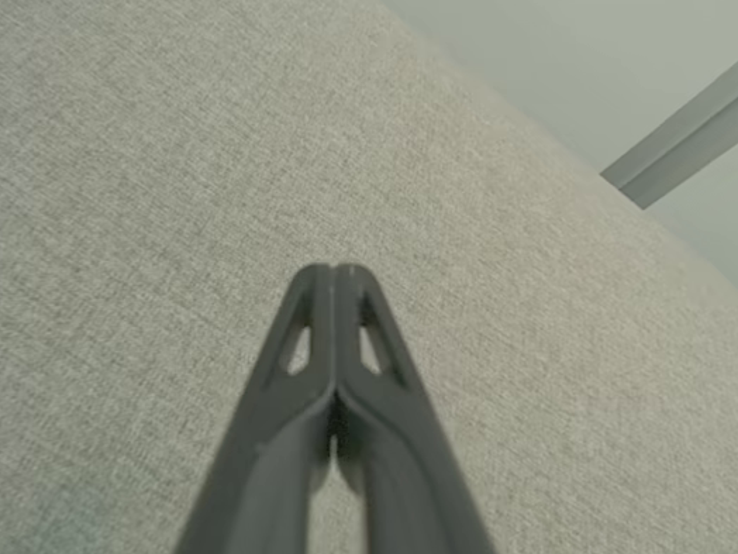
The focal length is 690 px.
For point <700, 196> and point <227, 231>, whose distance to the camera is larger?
point <700, 196>
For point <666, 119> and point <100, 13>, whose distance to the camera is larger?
point <666, 119>
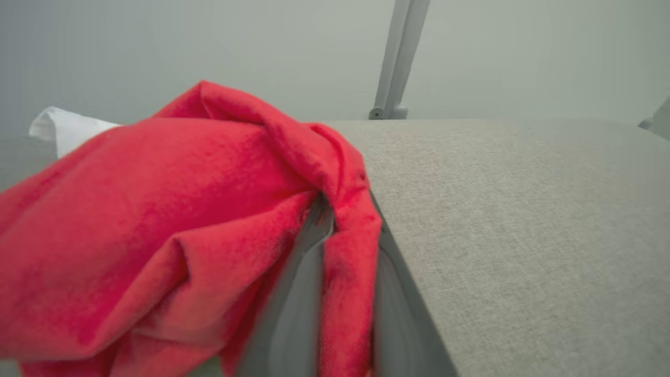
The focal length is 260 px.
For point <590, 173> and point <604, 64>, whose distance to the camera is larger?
point <604, 64>
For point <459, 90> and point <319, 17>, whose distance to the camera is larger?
point <459, 90>
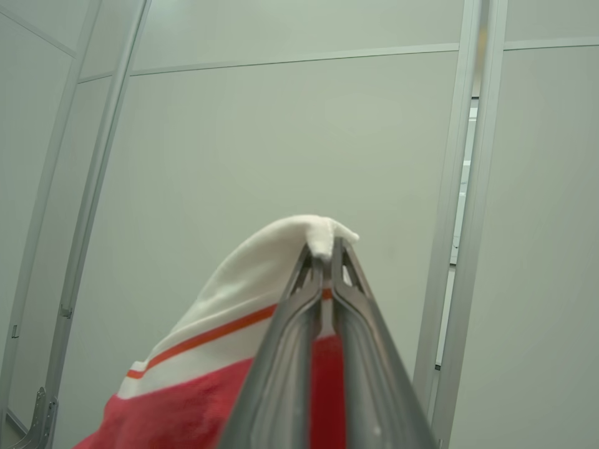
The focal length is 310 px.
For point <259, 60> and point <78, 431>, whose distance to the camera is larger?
point <78, 431>
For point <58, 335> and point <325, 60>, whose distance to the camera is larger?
point <58, 335>
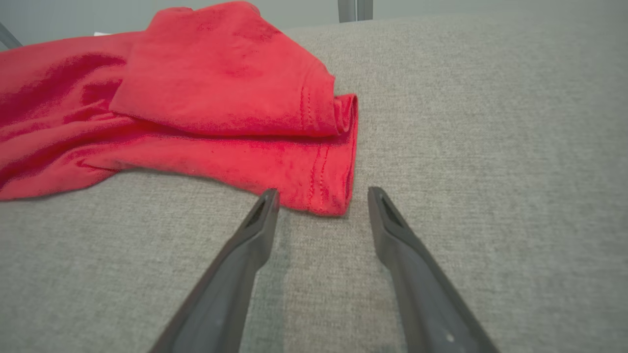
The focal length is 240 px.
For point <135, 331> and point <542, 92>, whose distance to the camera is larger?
point <542, 92>
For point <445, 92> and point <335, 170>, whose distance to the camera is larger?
point <445, 92>
